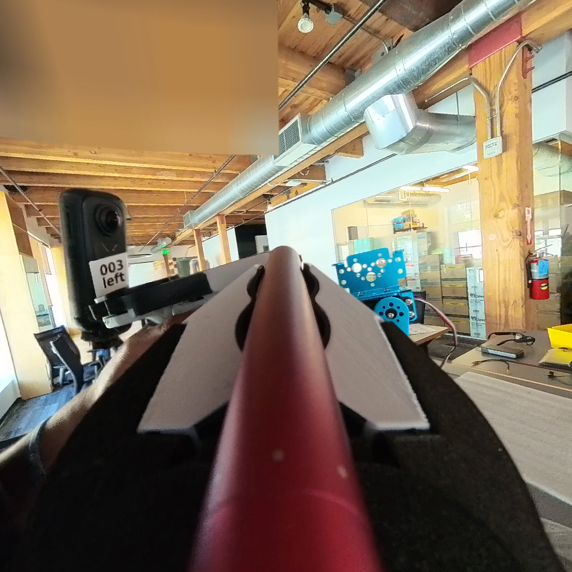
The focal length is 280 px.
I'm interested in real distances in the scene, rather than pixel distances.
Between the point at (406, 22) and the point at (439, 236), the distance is 2.84m.
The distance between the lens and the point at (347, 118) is 2.87m.
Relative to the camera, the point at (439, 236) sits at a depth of 4.27m.
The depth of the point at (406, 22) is 2.17m.
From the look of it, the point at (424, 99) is 2.66m from the camera.
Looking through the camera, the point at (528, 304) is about 2.22m away.
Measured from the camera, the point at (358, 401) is 0.07m away.
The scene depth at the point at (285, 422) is 0.05m.
